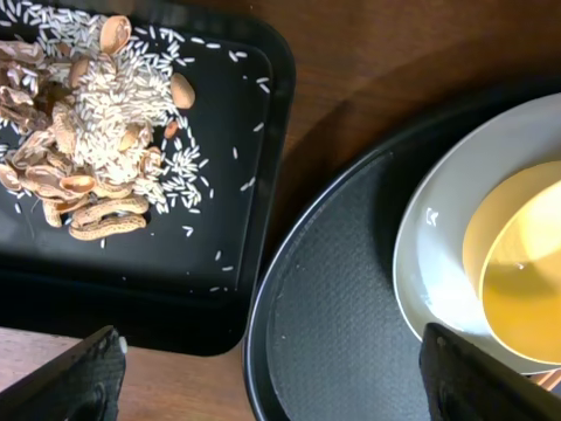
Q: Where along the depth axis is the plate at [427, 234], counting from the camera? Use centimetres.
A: 24.4 cm
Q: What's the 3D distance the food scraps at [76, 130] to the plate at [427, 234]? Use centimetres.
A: 21.6 cm
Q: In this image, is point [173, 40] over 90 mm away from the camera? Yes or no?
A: yes
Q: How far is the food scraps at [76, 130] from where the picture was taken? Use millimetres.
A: 202 mm
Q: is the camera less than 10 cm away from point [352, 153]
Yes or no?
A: no
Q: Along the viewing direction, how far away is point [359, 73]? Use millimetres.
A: 214 mm
